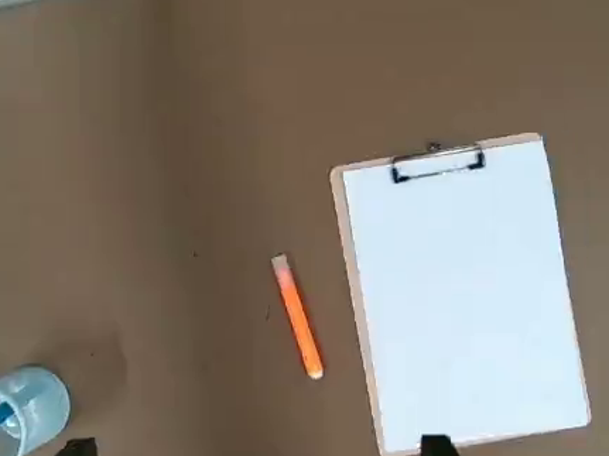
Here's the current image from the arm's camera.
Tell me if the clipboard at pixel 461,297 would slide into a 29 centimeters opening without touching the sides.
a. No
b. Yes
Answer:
b
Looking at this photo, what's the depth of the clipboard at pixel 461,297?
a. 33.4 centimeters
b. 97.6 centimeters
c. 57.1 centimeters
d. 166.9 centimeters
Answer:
c
